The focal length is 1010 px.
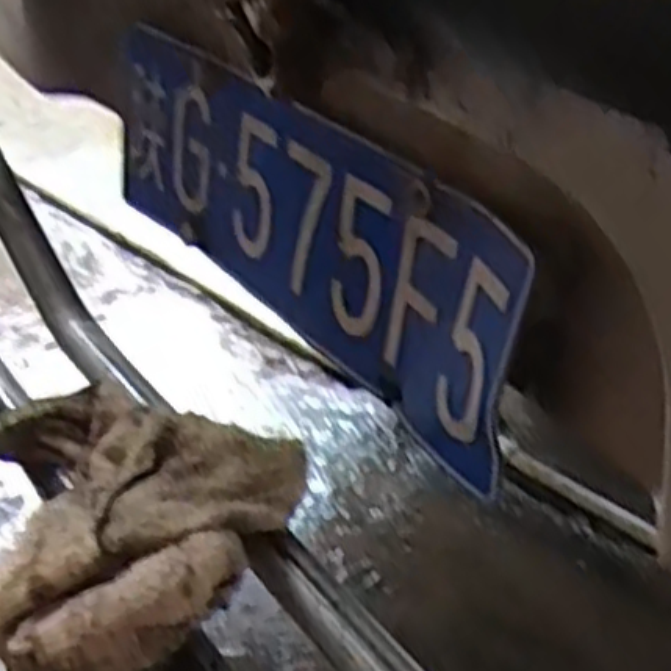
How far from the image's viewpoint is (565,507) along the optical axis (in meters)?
1.191

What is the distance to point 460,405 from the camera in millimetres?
481

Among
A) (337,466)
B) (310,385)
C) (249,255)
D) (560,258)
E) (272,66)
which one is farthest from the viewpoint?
(310,385)

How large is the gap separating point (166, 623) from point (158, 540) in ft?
0.146

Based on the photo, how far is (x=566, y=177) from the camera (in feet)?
1.064

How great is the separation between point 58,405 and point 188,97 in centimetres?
21.4

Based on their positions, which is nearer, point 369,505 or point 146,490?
point 146,490

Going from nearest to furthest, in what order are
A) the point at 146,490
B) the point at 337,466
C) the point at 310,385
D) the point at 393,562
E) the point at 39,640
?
the point at 39,640 < the point at 146,490 < the point at 393,562 < the point at 337,466 < the point at 310,385

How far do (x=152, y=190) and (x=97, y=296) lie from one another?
91.8cm

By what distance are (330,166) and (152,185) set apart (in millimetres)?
193

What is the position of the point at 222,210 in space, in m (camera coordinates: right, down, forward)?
(-0.076, -0.084, 0.687)

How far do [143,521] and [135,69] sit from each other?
335mm

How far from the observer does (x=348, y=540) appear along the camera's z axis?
3.682 ft

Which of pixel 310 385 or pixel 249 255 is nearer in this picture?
pixel 249 255

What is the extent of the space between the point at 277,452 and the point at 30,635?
17.3 centimetres

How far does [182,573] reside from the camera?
1.641 ft

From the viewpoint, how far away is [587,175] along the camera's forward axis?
1.045 feet

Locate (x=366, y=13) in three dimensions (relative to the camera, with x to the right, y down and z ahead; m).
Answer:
(0.012, -0.124, 0.393)

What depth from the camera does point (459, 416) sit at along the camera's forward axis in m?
0.482

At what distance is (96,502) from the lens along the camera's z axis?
0.538 metres

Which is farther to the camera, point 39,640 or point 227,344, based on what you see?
point 227,344

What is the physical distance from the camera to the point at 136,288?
1615 millimetres

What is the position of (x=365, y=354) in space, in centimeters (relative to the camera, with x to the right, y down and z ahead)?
(1.7, 1.1, 57.9)
